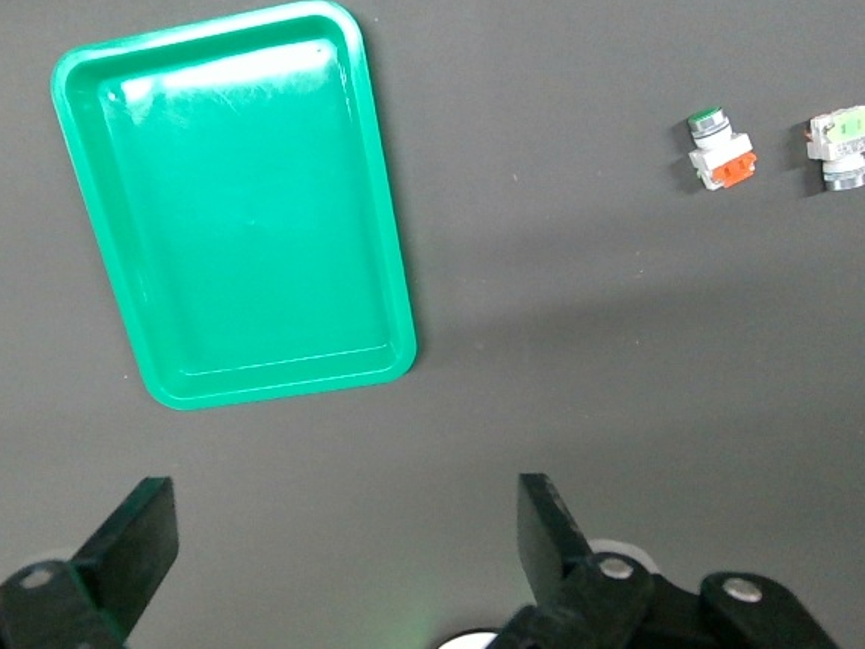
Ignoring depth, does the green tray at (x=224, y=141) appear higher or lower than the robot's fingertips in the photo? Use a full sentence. The green tray at (x=224, y=141) is higher in the photo.
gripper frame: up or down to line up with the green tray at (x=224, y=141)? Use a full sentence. In the end effector's frame, pointing straight at the green tray at (x=224, y=141) requires the gripper to move up.
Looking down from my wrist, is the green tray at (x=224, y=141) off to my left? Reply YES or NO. YES
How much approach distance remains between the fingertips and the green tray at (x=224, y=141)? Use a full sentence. The green tray at (x=224, y=141) lies ahead of the gripper tips, along the gripper axis, by 36.9 centimetres.
